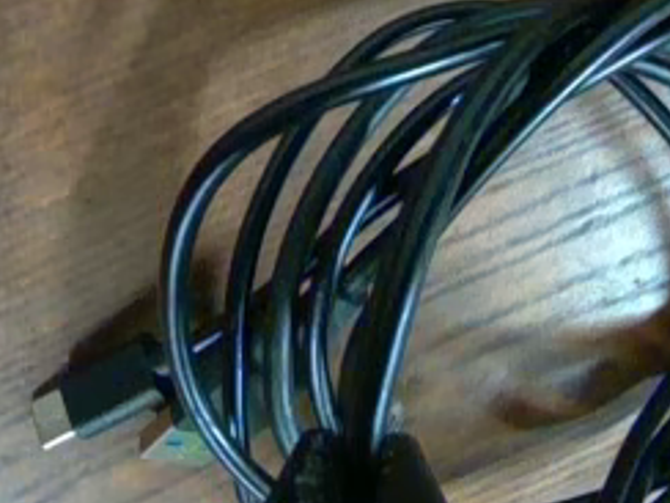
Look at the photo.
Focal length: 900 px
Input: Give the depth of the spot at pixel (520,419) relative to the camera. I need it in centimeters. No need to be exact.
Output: About 17 cm.
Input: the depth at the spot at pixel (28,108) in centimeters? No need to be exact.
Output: About 13 cm.
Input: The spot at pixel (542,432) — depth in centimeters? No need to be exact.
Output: About 17 cm.
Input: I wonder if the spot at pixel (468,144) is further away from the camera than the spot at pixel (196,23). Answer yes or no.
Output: No.
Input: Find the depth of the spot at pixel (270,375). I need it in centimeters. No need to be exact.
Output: About 14 cm.
